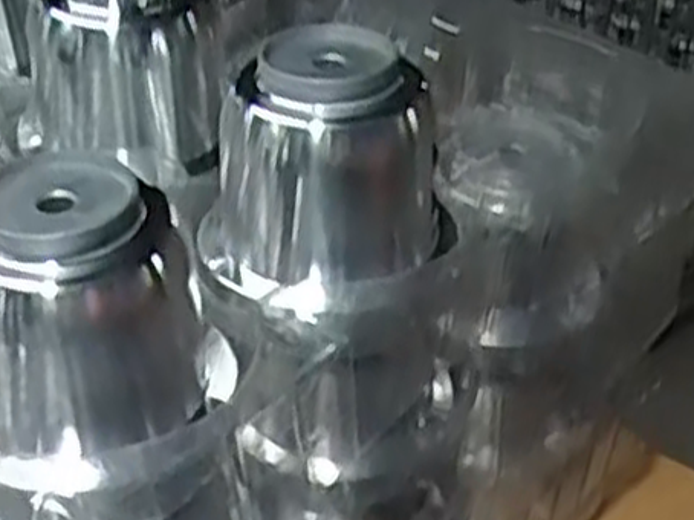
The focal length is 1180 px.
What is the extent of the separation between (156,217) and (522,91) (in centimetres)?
26.7

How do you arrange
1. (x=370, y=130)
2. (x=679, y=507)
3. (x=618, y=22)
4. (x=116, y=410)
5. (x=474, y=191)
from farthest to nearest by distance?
(x=618, y=22)
(x=679, y=507)
(x=474, y=191)
(x=370, y=130)
(x=116, y=410)

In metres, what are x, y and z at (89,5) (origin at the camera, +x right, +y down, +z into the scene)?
(-0.095, -0.094, 0.437)

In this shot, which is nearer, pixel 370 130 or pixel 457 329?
pixel 370 130

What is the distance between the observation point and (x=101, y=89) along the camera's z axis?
1.466 feet

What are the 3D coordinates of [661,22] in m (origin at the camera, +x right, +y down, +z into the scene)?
(0.643, -0.486, 2.466)

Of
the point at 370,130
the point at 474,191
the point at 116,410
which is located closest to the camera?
the point at 116,410

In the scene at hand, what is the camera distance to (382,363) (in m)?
0.40

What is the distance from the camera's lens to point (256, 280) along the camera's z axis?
0.40 metres

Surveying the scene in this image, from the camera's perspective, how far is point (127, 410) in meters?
0.34

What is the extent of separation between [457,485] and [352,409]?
14.2 cm

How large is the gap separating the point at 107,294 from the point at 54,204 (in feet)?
0.10

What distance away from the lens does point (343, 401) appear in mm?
414

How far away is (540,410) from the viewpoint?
0.56 metres

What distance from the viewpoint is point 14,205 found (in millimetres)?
319

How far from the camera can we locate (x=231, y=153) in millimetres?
395

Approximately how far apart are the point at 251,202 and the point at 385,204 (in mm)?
46

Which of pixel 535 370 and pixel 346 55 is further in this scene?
pixel 535 370

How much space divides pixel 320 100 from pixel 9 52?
215 mm

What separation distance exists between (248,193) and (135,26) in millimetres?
88

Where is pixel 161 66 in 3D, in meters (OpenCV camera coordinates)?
(-0.070, -0.073, 0.447)

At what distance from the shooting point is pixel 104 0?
437 millimetres

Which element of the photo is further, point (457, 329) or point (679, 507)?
point (679, 507)
